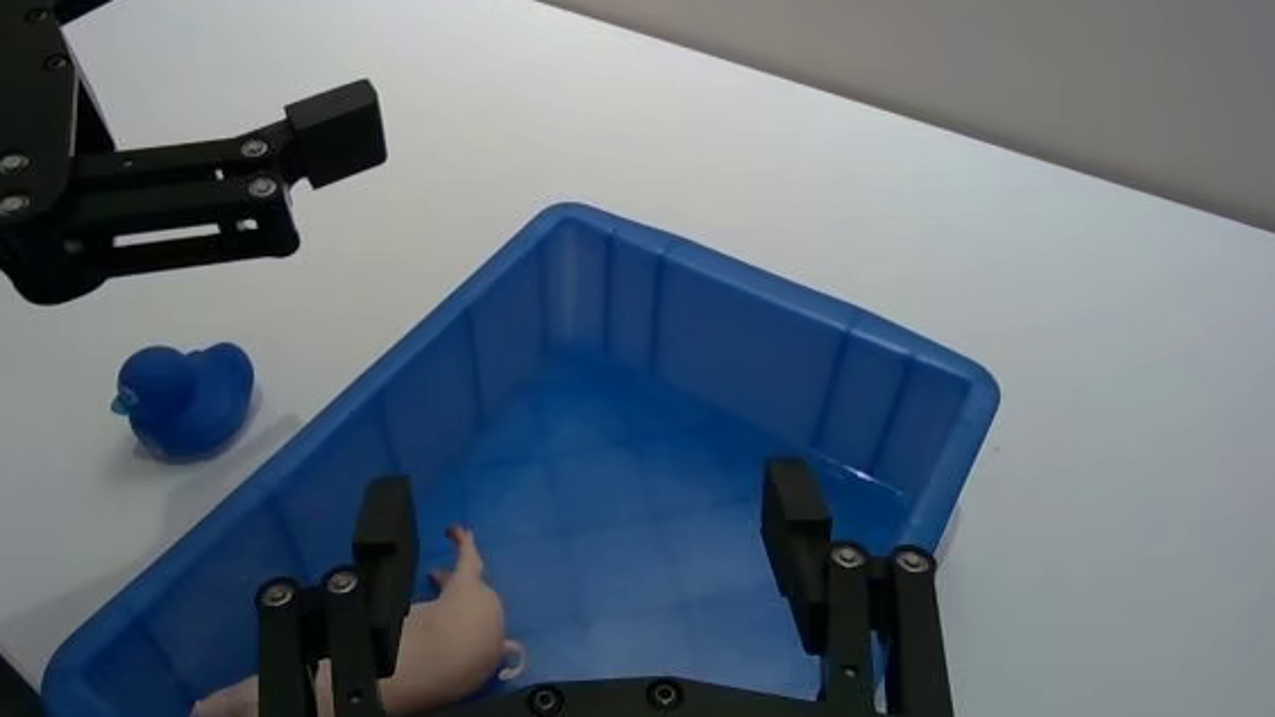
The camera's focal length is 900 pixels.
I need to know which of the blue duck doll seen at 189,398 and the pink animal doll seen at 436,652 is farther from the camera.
the blue duck doll

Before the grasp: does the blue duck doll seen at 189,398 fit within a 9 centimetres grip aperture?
yes

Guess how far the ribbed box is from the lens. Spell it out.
thirty-two centimetres

